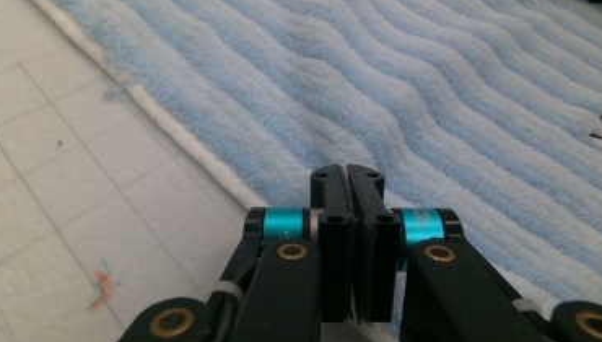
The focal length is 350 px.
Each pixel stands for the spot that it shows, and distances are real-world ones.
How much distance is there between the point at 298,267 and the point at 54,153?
10.0 cm

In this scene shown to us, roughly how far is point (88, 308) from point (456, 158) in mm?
132

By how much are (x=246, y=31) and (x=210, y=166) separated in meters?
0.073

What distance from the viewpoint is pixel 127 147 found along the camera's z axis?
0.123m

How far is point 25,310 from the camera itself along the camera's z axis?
0.093 meters

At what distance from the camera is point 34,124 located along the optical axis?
12.4 cm

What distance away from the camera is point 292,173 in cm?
12.4

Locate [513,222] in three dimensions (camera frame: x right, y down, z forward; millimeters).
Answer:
(76, 18, 124)

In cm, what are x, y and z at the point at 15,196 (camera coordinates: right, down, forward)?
(-8.8, 0.8, 11.0)

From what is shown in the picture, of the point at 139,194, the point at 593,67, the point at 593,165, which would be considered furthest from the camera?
the point at 593,67

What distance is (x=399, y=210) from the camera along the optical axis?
0.085 metres

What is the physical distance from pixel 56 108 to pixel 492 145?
0.548ft

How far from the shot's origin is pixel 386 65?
160mm

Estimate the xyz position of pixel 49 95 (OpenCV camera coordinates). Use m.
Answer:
(-0.092, -0.028, 0.132)

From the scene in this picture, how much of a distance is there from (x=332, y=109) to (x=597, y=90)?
0.136 metres

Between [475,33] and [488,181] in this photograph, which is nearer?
[488,181]

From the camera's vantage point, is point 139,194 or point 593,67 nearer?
point 139,194

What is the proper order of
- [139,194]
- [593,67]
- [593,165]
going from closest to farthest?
[139,194], [593,165], [593,67]

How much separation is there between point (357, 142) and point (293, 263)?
0.251 feet

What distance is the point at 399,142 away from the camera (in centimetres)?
13.7

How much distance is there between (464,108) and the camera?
151mm

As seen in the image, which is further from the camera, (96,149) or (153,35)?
(153,35)

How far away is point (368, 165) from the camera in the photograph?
12.9 centimetres
